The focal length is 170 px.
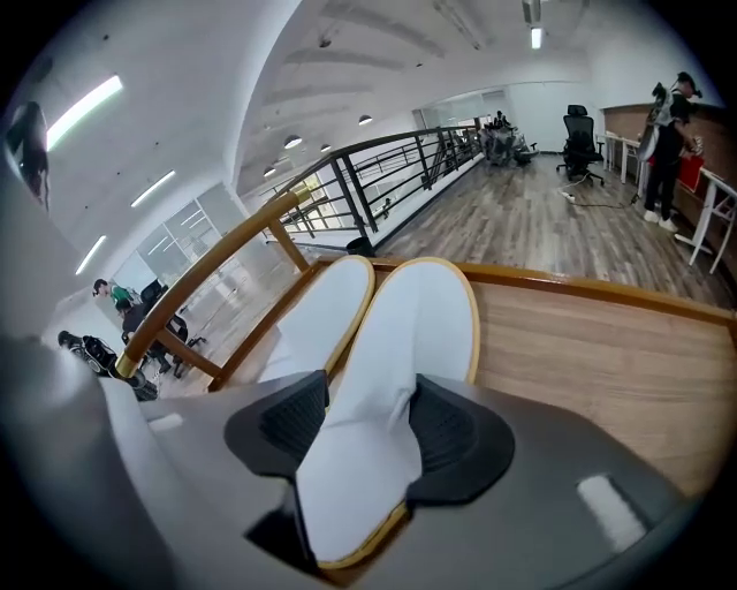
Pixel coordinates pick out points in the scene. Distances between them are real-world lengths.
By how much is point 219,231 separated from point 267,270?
2.987 m

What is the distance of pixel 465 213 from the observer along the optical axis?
5.544 ft

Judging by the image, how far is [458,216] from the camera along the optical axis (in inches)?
67.05

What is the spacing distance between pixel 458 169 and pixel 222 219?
20.141 feet

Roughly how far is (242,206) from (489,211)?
581.6 centimetres

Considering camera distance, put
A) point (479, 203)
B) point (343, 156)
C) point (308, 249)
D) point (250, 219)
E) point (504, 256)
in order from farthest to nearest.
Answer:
point (308, 249), point (479, 203), point (343, 156), point (504, 256), point (250, 219)

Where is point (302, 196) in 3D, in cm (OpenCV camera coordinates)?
(-12.5, -16.8, 28.8)

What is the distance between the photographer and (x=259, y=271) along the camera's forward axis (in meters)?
2.969

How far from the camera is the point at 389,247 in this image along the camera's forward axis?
174.0 cm

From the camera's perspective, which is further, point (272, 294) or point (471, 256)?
point (272, 294)

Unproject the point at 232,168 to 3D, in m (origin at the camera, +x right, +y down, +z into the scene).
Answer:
(-3.264, -2.807, 2.962)

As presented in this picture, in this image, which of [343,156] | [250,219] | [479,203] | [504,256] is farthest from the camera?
[479,203]

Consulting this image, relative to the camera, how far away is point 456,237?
4.626 feet

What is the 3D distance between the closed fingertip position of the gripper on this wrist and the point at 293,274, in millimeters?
2287

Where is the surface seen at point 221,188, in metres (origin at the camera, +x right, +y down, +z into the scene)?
(-4.143, -2.767, 3.556)

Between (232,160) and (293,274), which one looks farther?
(232,160)

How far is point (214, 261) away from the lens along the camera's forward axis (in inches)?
7.73

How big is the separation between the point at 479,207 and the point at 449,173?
211.3 cm

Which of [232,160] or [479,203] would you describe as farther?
[232,160]

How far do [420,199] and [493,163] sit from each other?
8.381 ft

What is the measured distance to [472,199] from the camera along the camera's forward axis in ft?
6.252

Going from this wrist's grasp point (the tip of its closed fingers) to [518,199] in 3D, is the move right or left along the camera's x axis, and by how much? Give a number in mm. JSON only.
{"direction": "right", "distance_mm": 1735}

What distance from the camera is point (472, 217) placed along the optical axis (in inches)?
62.09

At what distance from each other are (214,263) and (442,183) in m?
3.322

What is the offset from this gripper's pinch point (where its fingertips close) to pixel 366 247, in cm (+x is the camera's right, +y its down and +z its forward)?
(-2.2, -39.4, 133.5)

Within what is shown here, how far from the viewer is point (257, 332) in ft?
0.796
